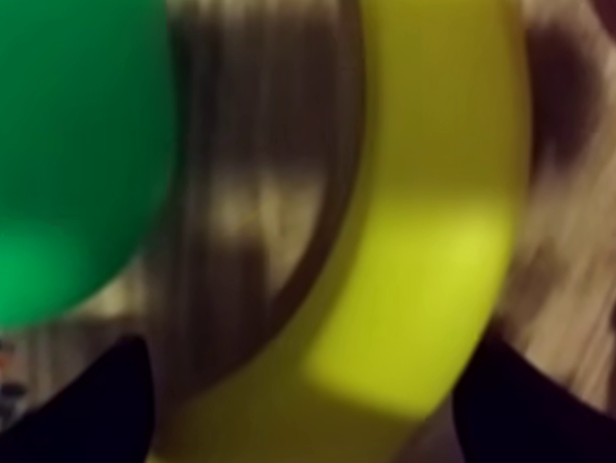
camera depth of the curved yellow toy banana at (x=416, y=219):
10.7 centimetres.
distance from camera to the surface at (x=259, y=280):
14.6 centimetres.
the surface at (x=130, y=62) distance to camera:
9.0 centimetres.
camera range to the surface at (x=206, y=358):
15.0 centimetres.
